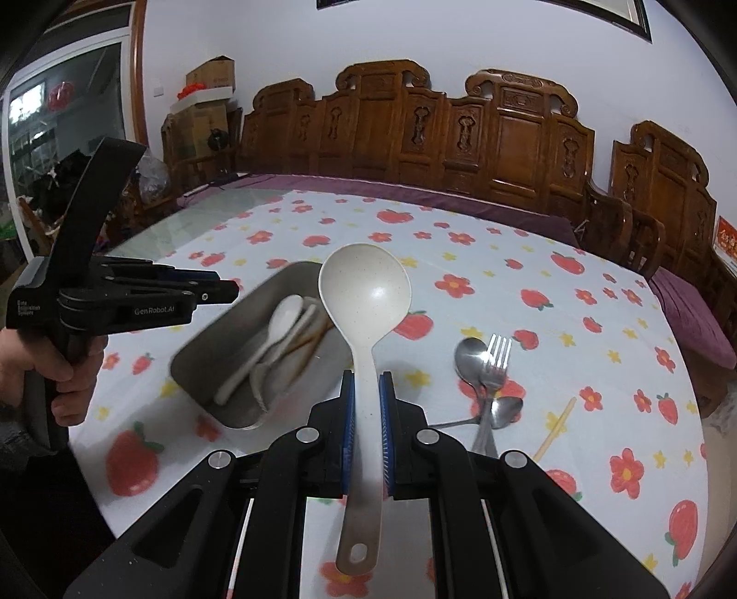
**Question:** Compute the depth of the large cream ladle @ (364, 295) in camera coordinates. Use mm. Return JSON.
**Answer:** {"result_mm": 157}

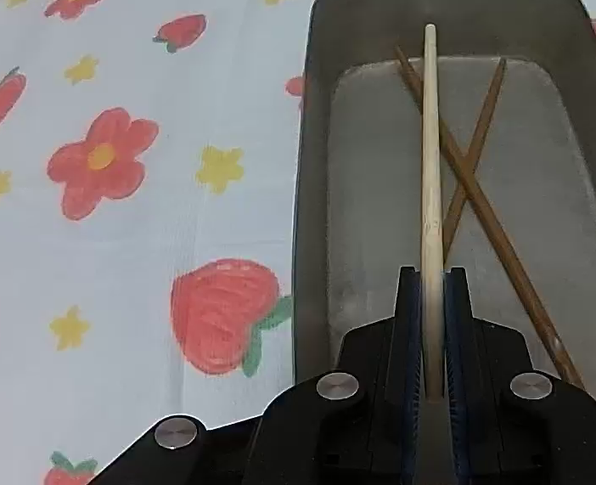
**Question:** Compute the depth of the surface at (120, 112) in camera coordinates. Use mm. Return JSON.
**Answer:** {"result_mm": 280}

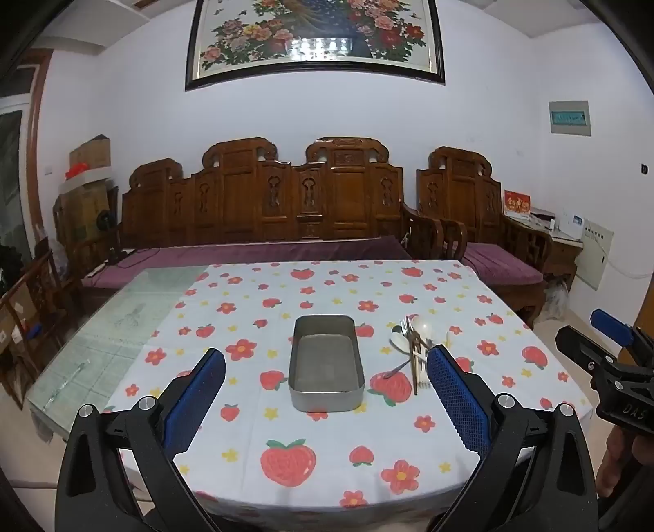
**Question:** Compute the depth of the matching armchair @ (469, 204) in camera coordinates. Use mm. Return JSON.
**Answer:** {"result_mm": 1499}

